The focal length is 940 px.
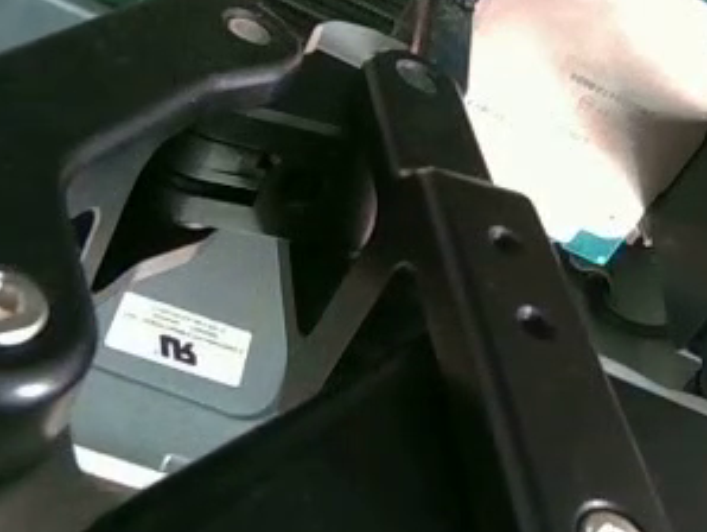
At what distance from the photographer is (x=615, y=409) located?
7.4cm

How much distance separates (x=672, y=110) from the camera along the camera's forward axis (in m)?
0.14

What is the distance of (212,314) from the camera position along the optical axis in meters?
0.23

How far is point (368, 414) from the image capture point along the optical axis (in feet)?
0.24

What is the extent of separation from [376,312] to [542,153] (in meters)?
0.07

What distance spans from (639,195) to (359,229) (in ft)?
0.22

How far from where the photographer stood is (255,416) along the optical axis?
216 millimetres

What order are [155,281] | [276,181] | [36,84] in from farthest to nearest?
[155,281], [276,181], [36,84]

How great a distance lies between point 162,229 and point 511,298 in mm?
43

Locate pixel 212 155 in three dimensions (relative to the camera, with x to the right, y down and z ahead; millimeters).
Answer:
(-15, -12, 107)

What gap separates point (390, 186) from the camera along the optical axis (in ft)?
0.31

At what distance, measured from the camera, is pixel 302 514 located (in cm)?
6.6

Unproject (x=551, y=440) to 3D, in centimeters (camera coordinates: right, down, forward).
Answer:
(1.4, 1.3, 6.9)

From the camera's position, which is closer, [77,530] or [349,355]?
[77,530]

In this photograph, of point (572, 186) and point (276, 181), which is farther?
point (572, 186)

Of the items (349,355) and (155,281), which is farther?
(155,281)

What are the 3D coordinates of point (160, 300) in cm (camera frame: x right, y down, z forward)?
(-4.3, 0.7, 22.7)

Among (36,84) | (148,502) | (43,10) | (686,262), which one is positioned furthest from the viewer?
(43,10)

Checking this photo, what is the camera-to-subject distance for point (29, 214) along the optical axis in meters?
0.07

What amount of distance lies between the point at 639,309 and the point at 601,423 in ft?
0.78

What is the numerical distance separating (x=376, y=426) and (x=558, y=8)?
3.28 inches

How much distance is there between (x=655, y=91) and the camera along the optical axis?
0.461ft
